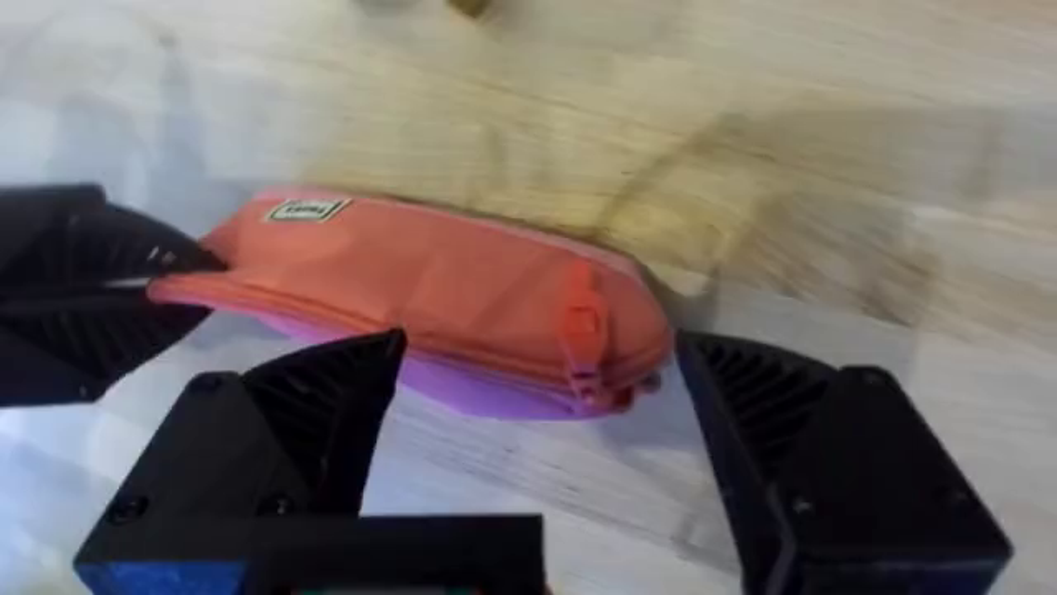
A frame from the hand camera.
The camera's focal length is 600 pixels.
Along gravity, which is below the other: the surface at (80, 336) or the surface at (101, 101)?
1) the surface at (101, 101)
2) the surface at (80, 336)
1) the surface at (101, 101)
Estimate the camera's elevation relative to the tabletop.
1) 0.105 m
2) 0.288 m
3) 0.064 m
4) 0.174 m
2) 0.288 m
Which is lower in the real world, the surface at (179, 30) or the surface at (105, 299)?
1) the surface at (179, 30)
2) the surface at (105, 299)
1) the surface at (179, 30)
